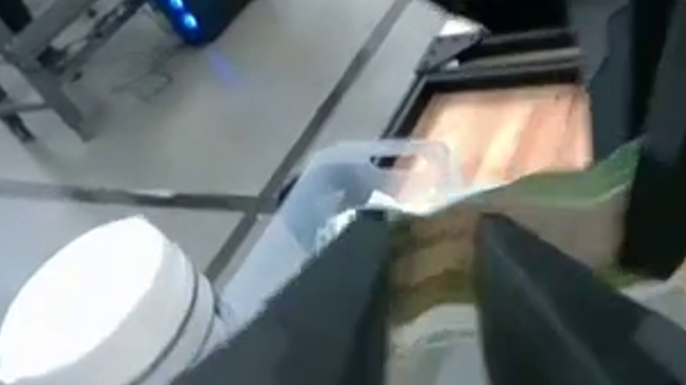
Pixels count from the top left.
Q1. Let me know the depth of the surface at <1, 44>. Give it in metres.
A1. 3.184 m

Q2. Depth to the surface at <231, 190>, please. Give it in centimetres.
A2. 251.8 cm

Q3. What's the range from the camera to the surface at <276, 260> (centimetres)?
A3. 59.4 cm

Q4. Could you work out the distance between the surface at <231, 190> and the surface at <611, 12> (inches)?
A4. 95.0 in

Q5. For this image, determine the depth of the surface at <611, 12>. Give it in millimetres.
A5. 143 mm

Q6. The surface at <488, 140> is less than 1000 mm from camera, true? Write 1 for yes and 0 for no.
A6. 1

